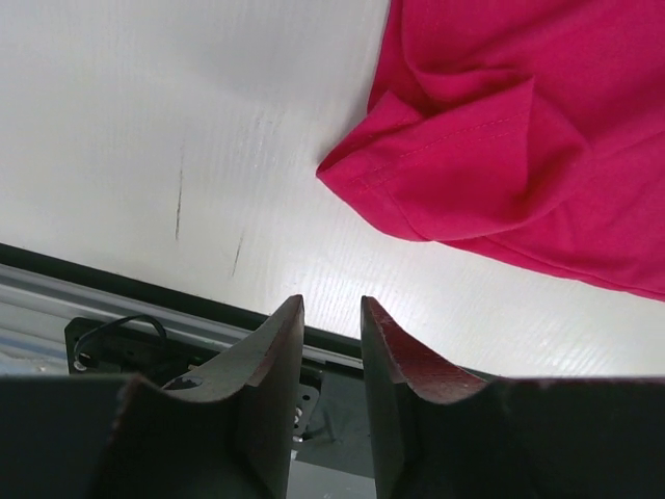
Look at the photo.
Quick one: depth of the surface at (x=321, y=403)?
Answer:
approx. 327 mm
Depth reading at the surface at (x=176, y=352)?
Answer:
approx. 308 mm
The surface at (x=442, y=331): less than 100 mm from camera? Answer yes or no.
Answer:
no
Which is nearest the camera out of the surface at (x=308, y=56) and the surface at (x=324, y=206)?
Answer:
the surface at (x=308, y=56)
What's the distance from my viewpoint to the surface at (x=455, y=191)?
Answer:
approx. 219 mm
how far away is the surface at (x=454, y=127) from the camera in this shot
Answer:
approx. 203 mm
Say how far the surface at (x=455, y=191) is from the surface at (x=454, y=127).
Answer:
approx. 34 mm
